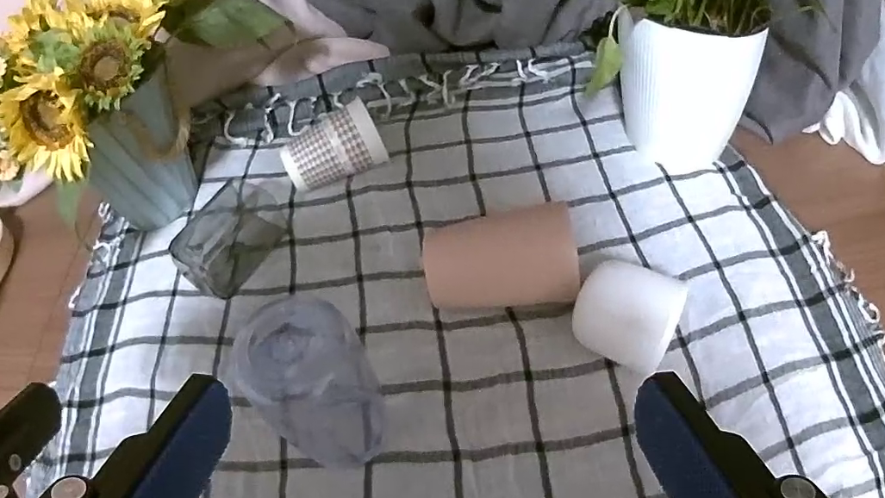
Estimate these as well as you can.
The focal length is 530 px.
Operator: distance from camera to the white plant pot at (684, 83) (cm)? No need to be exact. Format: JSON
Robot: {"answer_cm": 40}
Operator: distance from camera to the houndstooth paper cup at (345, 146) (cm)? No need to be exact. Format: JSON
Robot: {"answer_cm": 49}
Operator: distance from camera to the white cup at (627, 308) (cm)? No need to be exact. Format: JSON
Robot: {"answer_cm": 32}
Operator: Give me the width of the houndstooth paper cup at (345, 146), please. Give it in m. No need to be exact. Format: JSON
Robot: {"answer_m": 0.06}
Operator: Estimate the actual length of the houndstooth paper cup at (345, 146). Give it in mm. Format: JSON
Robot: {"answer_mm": 95}
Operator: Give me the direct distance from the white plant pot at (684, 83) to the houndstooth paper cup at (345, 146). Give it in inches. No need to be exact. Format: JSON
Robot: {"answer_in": 12}
